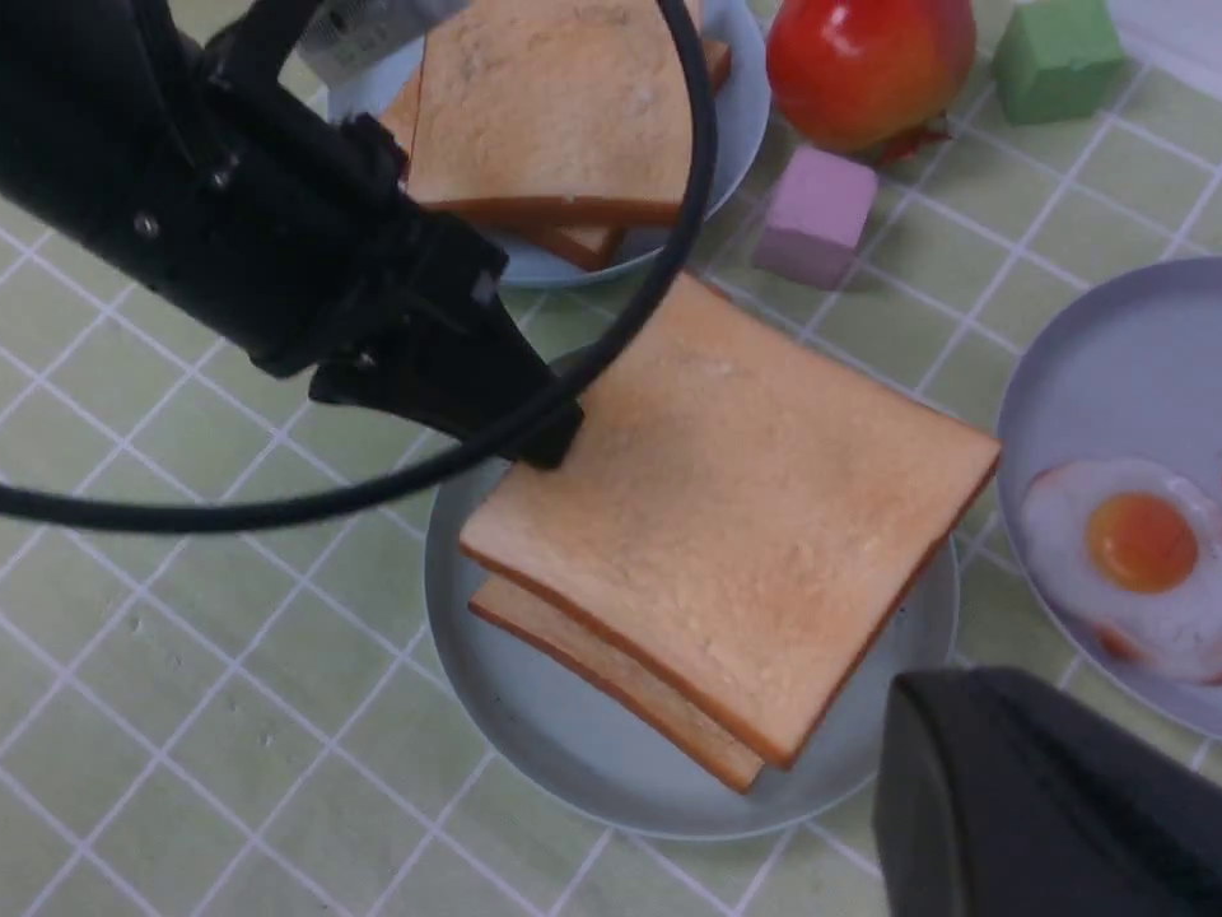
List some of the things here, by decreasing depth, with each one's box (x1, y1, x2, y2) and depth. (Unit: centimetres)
- gray plate: [327, 0, 771, 288], 48.7 cm
- green cube: [993, 0, 1125, 125], 45.6 cm
- pink cube: [752, 148, 877, 289], 43.7 cm
- gray plate: [424, 462, 959, 841], 40.6 cm

